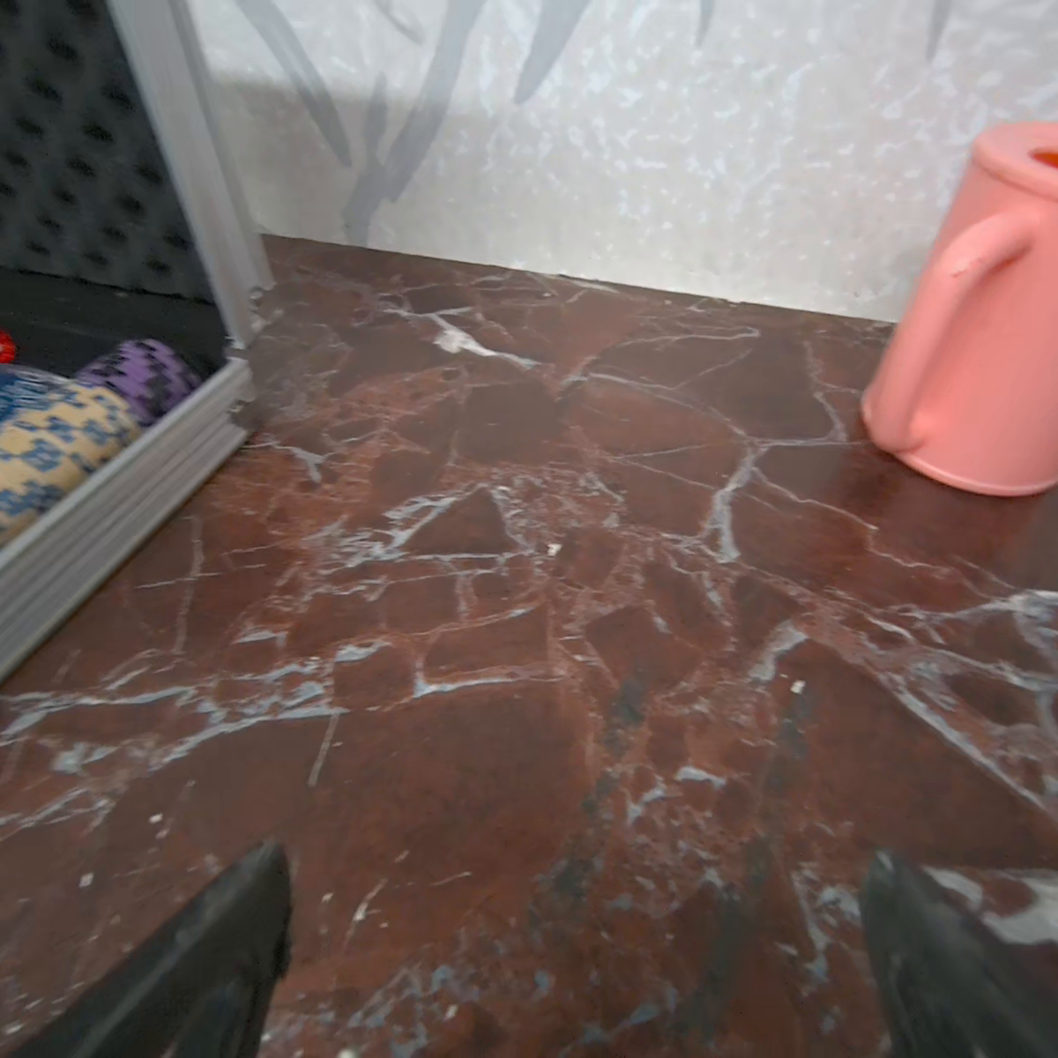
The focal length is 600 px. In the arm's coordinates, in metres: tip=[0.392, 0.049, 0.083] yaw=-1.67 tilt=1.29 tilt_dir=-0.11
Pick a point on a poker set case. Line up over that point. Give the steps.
Poker set case: at (6, 134)
Spot straight below the gripper: (558, 993)
Error right in the picture ~ -0.240 m
Error up in the picture ~ 0.250 m
Picture right, in the arm's axes = (cos(yaw), sin(yaw)) = (cos(-1.67), sin(-1.67)) = (-0.099, -0.995)
Picture up, in the arm's axes = (-sin(yaw), cos(yaw)) = (0.995, -0.099)
Move = error right * picture right + error up * picture up = -0.240 * (-0.099, -0.995) + 0.250 * (0.995, -0.099) = (0.273, 0.214) m
Goal = tip + move = (0.392, 0.049) + (0.273, 0.214) = (0.665, 0.263) m
Length of the move = sqrt(0.273**2 + 0.214**2) = 0.347 m
Lined up to begin with (within 0.02 m)? 0.347 >= 0.02, so no
